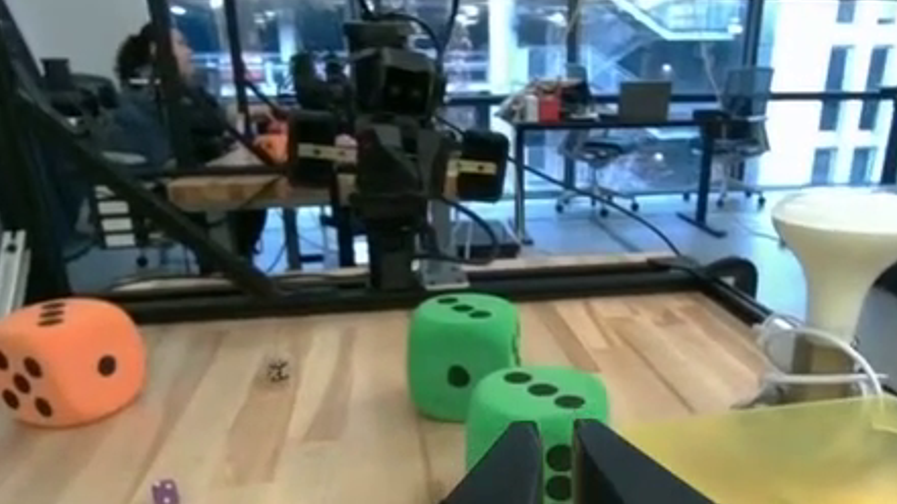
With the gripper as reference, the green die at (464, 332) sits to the left.
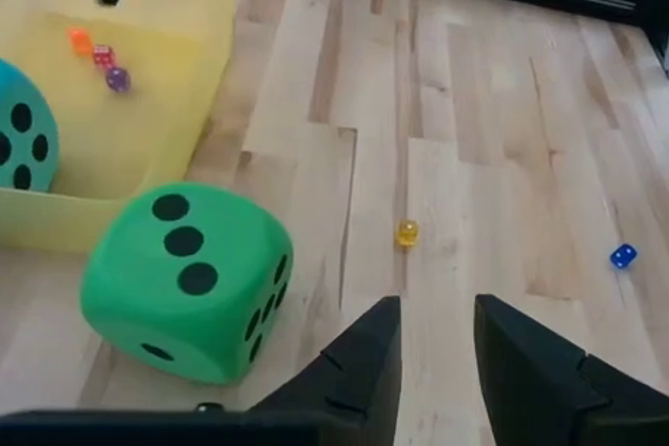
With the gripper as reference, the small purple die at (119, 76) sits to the left.
